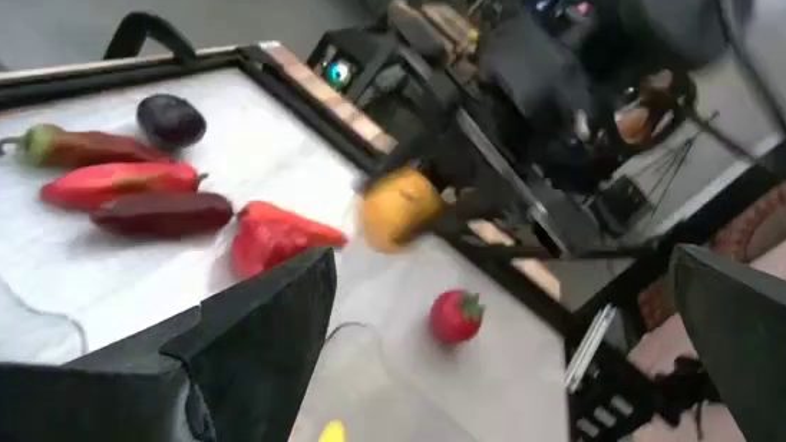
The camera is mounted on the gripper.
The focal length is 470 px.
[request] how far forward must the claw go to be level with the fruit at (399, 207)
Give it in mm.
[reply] 169mm.
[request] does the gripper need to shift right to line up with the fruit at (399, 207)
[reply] No.
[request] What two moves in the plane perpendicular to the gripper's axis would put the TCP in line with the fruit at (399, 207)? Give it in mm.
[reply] 48mm to the left, then 53mm down.
